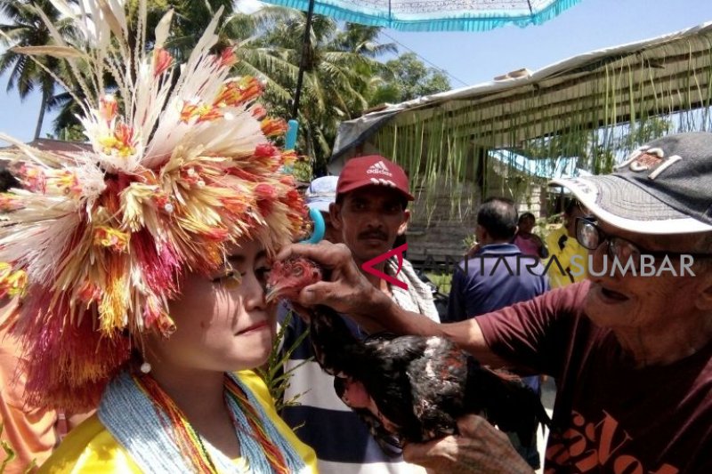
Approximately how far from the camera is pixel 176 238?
1.43 metres

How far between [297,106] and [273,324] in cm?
396

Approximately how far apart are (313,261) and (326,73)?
28464 millimetres

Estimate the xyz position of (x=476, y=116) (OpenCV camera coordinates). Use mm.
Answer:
(1093, -1097, 5047)

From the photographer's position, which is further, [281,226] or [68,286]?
[281,226]

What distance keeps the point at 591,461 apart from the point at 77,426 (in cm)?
156

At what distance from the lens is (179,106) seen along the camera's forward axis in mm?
1473

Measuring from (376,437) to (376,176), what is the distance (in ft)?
4.09

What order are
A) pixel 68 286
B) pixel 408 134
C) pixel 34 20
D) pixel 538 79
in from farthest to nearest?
pixel 34 20, pixel 408 134, pixel 538 79, pixel 68 286

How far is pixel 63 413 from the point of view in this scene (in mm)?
2219

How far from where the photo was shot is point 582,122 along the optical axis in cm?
435

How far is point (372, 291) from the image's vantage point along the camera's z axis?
2.03m

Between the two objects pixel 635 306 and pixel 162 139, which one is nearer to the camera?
pixel 162 139

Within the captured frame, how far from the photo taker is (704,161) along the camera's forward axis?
1650mm

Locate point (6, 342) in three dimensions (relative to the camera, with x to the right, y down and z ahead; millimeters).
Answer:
(-1312, 398, 2092)

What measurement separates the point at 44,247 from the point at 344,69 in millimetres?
28927

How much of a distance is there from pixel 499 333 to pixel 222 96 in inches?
54.6

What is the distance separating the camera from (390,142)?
554 centimetres

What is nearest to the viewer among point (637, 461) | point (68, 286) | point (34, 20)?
point (68, 286)

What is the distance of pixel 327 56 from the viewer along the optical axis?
98.4 ft

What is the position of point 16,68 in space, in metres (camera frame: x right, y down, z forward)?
(-19.80, -9.81, 32.47)

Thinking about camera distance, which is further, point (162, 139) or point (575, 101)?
point (575, 101)

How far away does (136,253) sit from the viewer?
1393 millimetres
